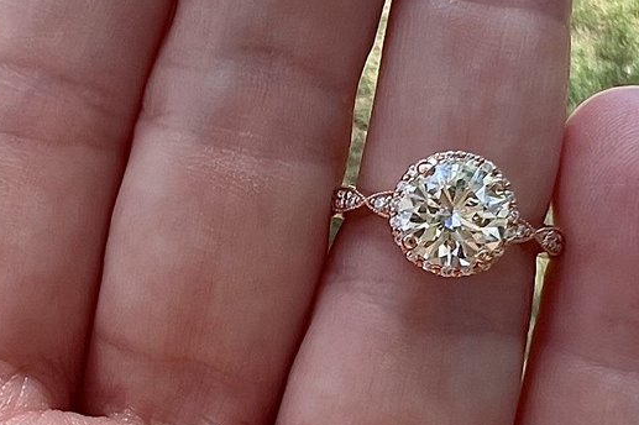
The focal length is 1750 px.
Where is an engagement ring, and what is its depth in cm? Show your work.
Pixel: (451, 215)
Endpoints: (335, 193), (562, 235)
Span in pixels = √((562 - 335)² + (235 - 193)²) = 231 px
True span ≈ 2.0 cm
Distance from the camera = focal length · true span / span in pixels = 1750 · 2.0 / 231 = 15.2 cm
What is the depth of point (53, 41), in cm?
15.4
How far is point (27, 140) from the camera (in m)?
0.15
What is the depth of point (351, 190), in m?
0.16
